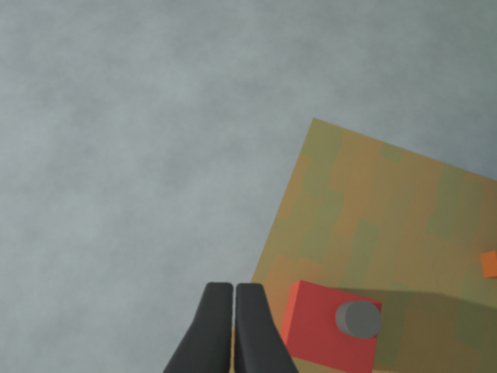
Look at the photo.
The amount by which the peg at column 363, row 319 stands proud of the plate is 3 centimeters.
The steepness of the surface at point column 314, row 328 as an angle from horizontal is 0°.
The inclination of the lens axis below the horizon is 72°.
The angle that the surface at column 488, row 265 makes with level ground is 90°.
